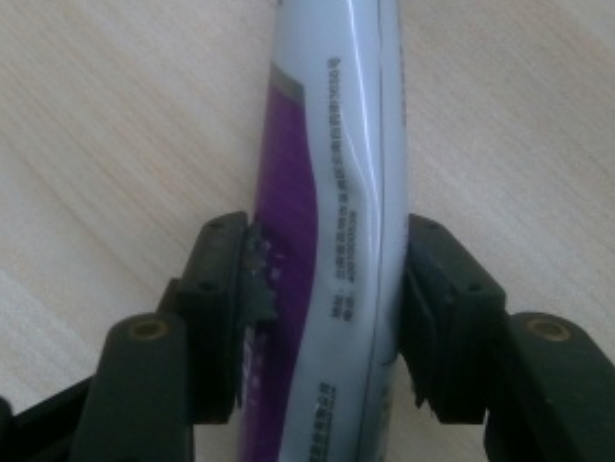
**Question:** please estimate depth for pixel (337,38)
A rough figure will do.
**Answer:** Approximately 73 millimetres.

**Question:** How far from pixel (435,372) is the tube seen at (337,174)? A rough figure will do.
**Answer:** 33 millimetres

**Question:** Could you check which is nearer to the camera, pixel (194,106) or the tube seen at (337,174)?
**Answer:** The tube seen at (337,174), it seems.

